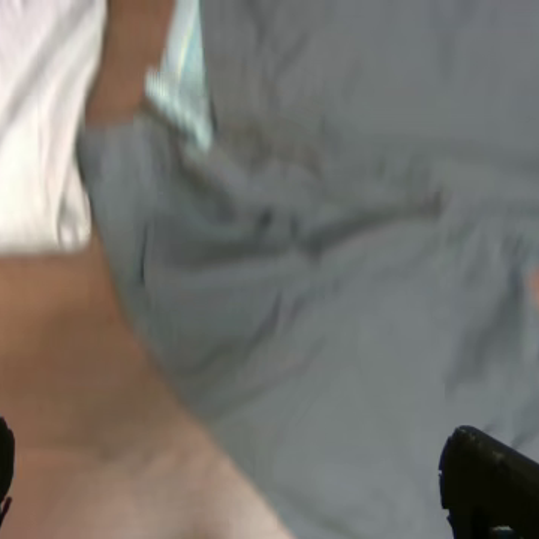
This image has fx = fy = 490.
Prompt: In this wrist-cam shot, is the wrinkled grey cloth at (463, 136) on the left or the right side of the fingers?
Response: Right

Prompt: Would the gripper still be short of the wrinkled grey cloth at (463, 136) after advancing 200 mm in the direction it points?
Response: Yes

